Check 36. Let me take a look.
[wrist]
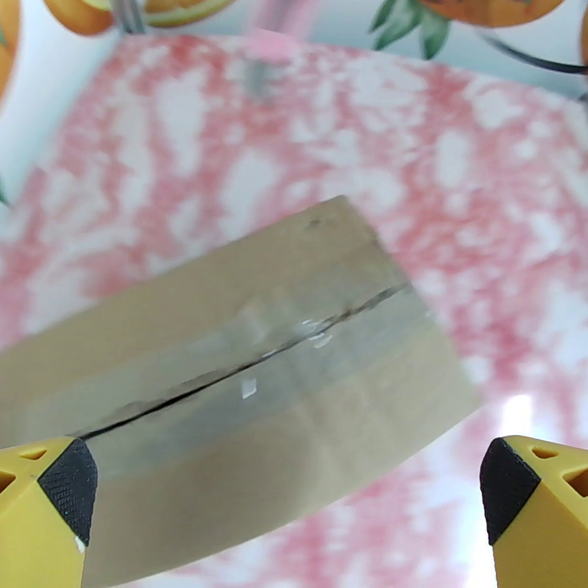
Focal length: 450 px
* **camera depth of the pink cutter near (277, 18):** 19.2 centimetres.
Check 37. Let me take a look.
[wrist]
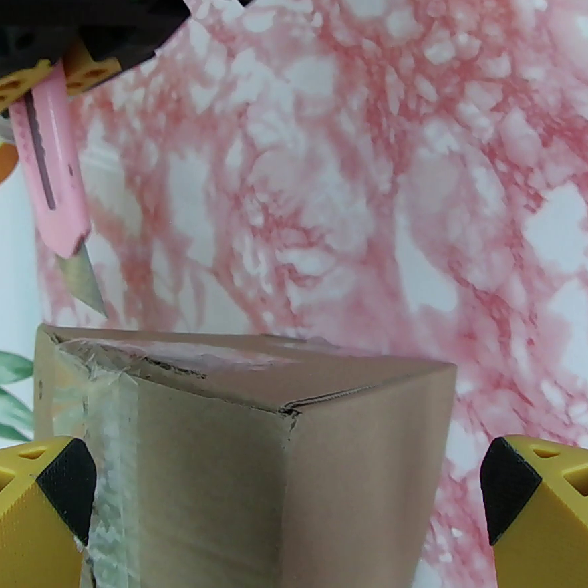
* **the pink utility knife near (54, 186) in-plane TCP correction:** Left by 6.4 centimetres; up by 4.3 centimetres.
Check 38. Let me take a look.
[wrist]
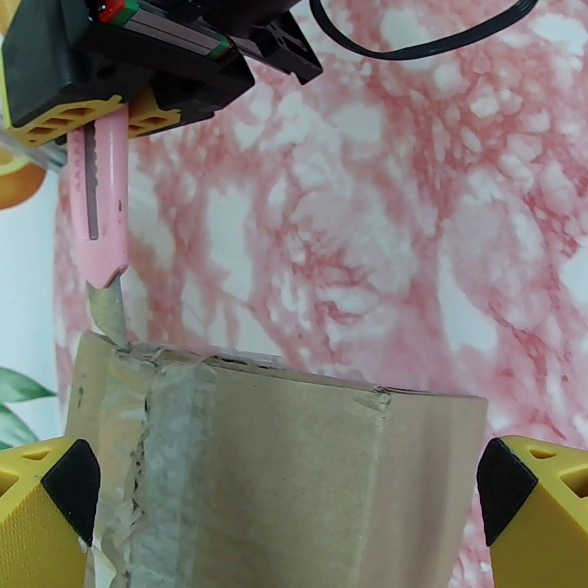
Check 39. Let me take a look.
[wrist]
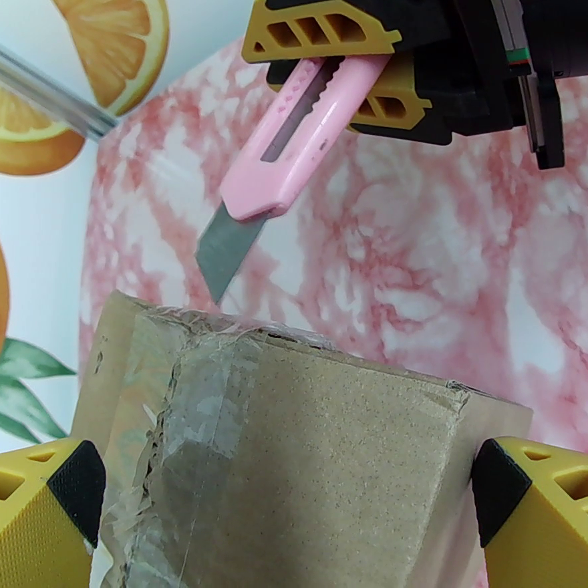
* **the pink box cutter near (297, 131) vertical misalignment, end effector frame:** Up by 5.6 centimetres.
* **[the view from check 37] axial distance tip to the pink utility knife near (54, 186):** 6.2 centimetres.
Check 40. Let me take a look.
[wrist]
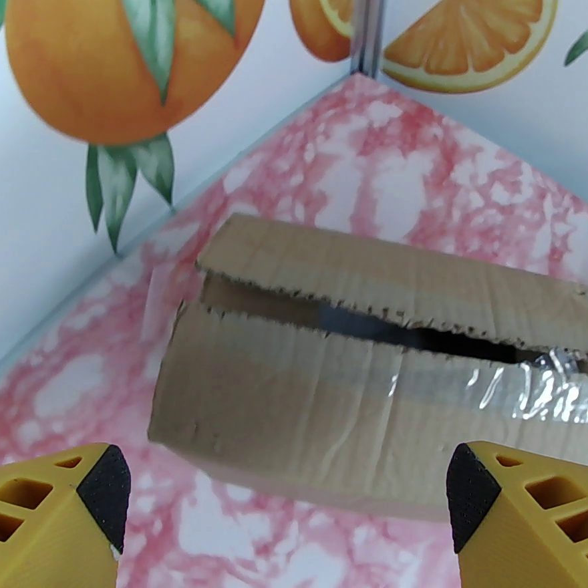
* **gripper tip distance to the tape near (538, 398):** 14.1 centimetres.
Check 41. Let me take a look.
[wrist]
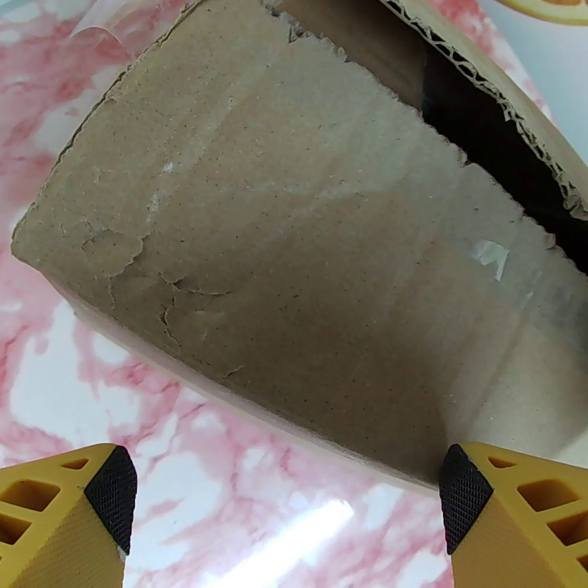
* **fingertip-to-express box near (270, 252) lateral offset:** Right by 0.3 centimetres.
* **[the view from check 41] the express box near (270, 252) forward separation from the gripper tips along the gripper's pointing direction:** 1.0 centimetres.
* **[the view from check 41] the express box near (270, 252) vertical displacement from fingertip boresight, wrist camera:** Up by 4.5 centimetres.
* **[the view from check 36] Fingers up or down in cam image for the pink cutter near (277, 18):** Up.
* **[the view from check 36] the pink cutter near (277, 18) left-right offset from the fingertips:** Right by 0.8 centimetres.
